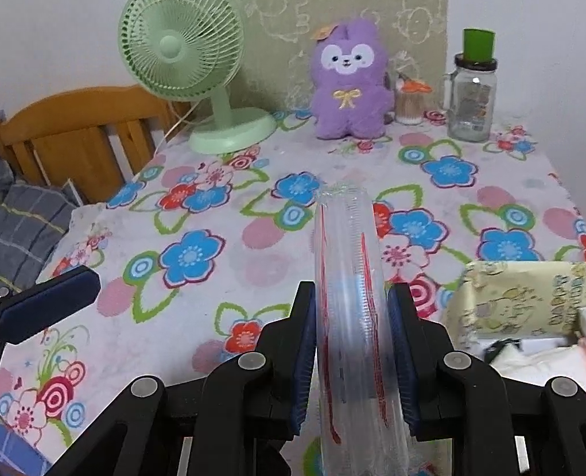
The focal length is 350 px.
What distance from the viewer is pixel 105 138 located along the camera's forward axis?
862 mm

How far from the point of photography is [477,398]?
0.205 ft

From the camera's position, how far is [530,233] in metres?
0.346

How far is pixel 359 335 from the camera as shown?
99mm

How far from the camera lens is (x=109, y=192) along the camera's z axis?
97.1 cm

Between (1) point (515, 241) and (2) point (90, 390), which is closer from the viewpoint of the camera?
(2) point (90, 390)

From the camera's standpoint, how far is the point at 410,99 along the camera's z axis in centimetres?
55.3

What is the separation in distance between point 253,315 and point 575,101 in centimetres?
72.9

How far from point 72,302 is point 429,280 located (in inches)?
11.96

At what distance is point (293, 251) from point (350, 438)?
30.2cm

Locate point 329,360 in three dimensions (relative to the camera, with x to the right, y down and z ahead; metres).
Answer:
(0.010, 0.037, 0.101)

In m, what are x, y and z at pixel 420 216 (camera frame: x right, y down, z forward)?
(0.152, -0.024, 0.402)

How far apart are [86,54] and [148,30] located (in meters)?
0.459

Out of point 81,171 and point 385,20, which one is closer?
point 385,20

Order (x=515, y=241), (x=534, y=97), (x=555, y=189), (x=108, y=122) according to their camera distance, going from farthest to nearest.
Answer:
(x=108, y=122) > (x=534, y=97) > (x=555, y=189) > (x=515, y=241)

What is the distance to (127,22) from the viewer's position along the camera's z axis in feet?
1.412

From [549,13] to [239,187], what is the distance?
2.116 feet

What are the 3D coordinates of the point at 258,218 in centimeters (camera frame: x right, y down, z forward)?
(-4.3, -2.4, 44.5)

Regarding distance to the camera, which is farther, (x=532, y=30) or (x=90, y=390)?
(x=532, y=30)

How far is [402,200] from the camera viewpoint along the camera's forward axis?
0.431 meters

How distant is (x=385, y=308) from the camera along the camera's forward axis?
104 millimetres

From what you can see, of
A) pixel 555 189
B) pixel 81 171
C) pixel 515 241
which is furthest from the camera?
pixel 81 171

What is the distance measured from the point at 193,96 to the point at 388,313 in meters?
0.523
